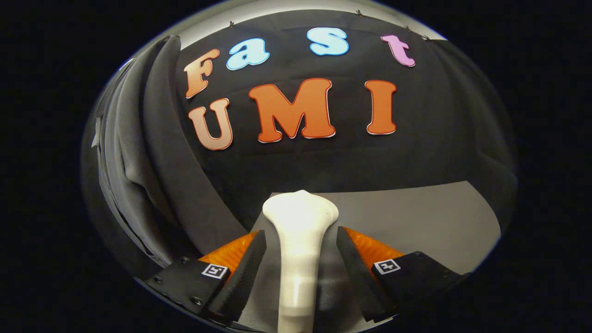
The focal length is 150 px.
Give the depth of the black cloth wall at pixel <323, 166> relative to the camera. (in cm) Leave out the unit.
84.7

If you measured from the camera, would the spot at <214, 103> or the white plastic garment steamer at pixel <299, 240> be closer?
white plastic garment steamer at pixel <299, 240>

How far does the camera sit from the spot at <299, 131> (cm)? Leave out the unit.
74.4

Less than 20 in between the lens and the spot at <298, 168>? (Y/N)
N

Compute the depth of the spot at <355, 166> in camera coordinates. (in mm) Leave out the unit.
835

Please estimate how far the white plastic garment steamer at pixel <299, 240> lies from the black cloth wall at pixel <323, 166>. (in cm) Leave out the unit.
69.6

